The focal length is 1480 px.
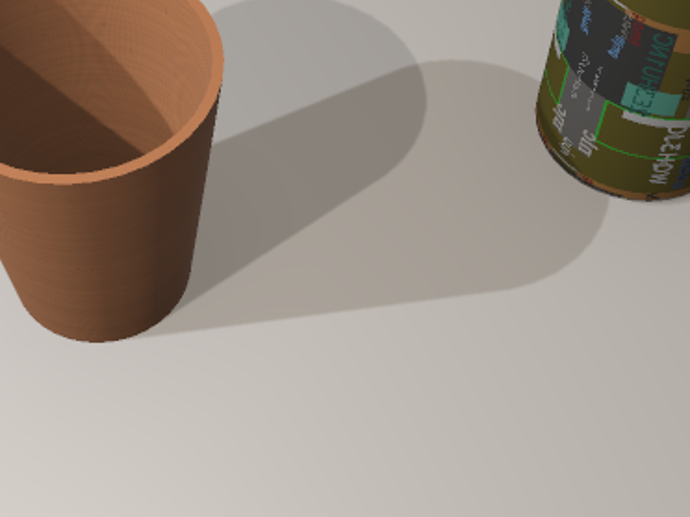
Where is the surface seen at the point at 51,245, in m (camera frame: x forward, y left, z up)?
(0.392, 0.078, 0.003)

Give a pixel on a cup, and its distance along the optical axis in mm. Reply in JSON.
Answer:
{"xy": [78, 106], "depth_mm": 443}

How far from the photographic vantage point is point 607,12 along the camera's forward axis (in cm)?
42.6

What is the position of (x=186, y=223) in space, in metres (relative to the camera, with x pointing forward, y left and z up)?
(0.415, 0.044, 0.010)

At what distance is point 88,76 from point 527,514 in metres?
0.180

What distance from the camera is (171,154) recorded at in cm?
37.0

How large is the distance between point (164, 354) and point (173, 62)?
0.090m

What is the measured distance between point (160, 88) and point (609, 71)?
13.3cm

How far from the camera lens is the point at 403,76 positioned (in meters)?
0.513

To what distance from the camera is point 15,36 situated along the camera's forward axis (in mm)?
413

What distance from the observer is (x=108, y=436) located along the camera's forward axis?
1.421ft

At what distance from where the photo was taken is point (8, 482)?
1.390 feet

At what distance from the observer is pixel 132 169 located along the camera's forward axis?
36.5 cm

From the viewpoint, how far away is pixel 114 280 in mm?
414
